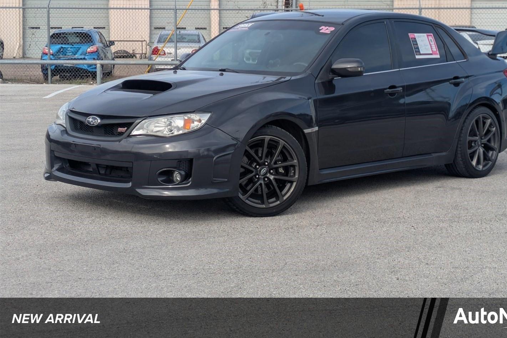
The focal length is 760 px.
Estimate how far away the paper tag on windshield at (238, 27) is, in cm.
719.9
